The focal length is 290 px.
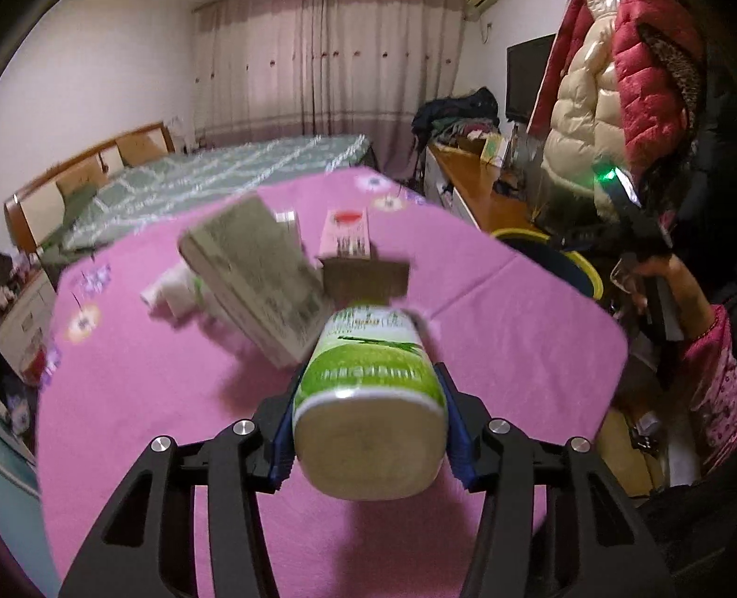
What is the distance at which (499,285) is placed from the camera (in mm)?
293

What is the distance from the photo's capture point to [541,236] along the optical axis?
1.674 ft

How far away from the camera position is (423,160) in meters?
2.350

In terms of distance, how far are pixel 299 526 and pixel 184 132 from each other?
12.067 feet

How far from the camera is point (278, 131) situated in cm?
268.9

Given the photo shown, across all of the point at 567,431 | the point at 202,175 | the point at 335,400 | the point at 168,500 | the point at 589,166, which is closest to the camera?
the point at 168,500

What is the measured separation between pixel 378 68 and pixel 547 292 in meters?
3.060

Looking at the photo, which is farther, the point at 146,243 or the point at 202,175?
the point at 202,175

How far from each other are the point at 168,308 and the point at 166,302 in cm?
1.3

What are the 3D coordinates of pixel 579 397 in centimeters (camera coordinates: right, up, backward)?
(17.5, -8.1, -18.1)

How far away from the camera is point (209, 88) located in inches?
89.93

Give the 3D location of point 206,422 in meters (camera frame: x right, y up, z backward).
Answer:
(-0.114, -0.087, -0.167)

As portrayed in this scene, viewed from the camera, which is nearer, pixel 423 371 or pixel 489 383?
pixel 423 371

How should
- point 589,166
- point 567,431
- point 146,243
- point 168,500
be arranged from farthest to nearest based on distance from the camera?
point 589,166 > point 146,243 > point 567,431 > point 168,500

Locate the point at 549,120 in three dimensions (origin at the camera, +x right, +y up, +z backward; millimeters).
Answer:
(572, 565, -645)

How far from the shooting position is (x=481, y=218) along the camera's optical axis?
34.79 inches

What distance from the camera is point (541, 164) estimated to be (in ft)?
2.295

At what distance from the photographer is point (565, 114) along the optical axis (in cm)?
45.8

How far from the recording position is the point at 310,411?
0.261ft

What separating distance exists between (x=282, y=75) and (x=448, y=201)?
8.117ft

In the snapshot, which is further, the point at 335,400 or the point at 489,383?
the point at 489,383

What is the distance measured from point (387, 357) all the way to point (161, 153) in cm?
298.2

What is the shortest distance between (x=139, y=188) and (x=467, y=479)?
2268mm
